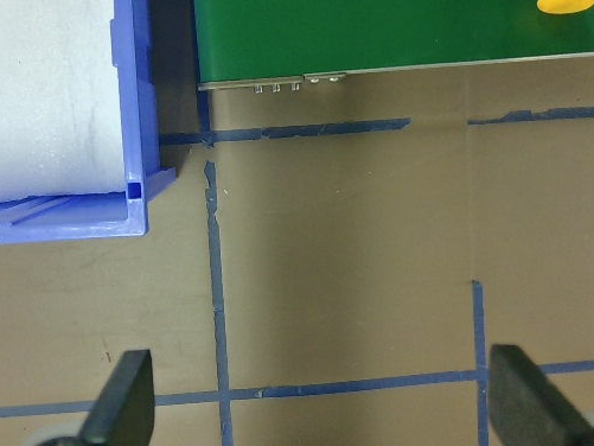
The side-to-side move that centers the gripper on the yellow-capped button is 20.2 centimeters right.
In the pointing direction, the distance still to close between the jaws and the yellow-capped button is 26.1 centimeters.
